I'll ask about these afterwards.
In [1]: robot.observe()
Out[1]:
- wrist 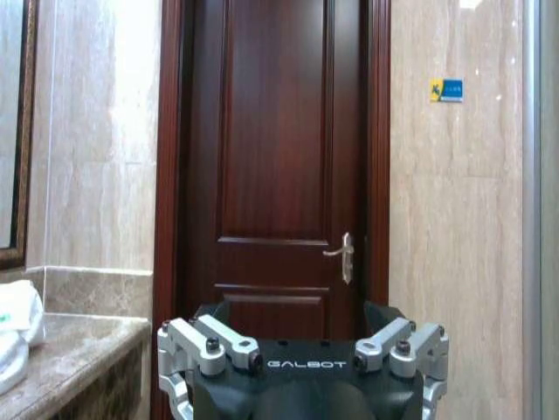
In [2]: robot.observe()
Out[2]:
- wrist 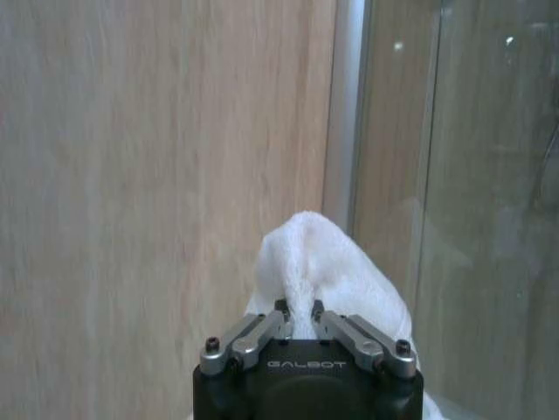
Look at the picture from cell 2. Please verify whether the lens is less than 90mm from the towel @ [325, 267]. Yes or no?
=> no
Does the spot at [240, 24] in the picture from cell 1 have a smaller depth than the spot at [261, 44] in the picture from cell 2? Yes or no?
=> no
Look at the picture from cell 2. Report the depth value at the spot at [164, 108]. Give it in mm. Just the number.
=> 222
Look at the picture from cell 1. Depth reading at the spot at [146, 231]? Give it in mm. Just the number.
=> 1001
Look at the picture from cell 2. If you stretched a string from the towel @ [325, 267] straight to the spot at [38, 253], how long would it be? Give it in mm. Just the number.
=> 185
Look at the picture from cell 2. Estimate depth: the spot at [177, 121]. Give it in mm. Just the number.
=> 232
